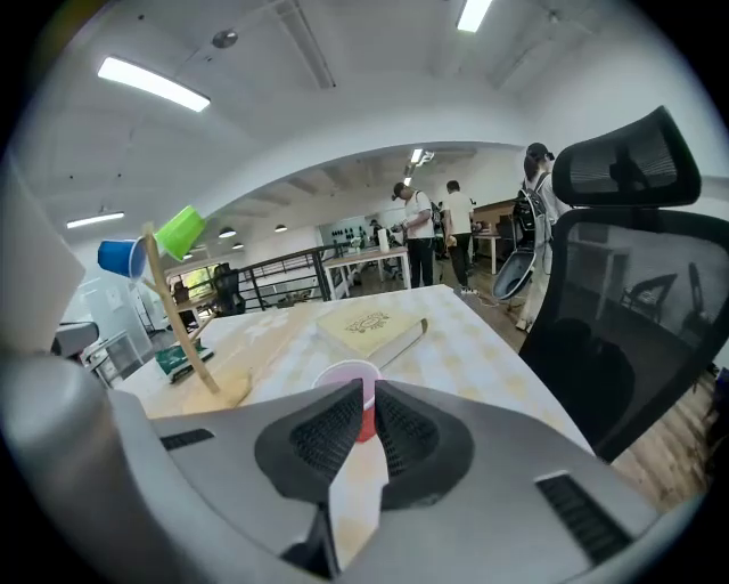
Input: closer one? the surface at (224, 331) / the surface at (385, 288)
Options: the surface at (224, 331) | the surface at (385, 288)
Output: the surface at (224, 331)
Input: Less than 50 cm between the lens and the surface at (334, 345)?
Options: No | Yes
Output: Yes
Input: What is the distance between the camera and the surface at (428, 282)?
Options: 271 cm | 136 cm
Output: 271 cm
